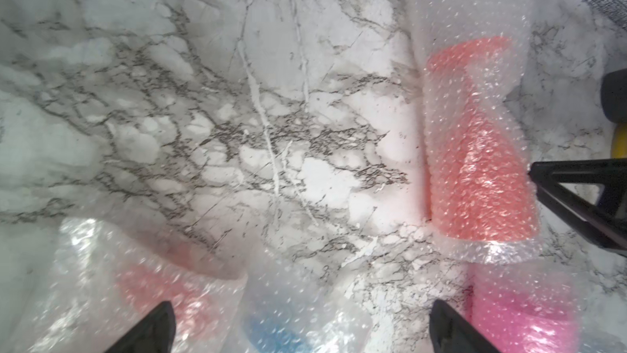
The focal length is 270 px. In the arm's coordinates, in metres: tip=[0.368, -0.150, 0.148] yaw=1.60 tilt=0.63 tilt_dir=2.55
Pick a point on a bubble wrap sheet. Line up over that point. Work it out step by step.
Bubble wrap sheet: at (110, 279)
Going straight down, the gripper lands at: (234, 232)
Offset right in the image ≈ -0.073 m
Offset up in the image ≈ -0.004 m
Image right, in the arm's axes = (cos(yaw), sin(yaw)) = (cos(1.60), sin(1.60)) = (-0.029, 1.000)
Image up, in the arm's axes = (-sin(yaw), cos(yaw)) = (-1.000, -0.029)
Move = offset right · image right + offset up · image up = -0.073 · (-0.029, 1.000) + (-0.004) · (-1.000, -0.029) = (0.006, -0.073) m
Goal = tip + move = (0.368, -0.150) + (0.006, -0.073) = (0.374, -0.223) m
Distance to move = √(0.006² + (-0.073)²) = 0.073 m
Lined up before moving (within 0.02 m)? 0.073 ≥ 0.02, so no
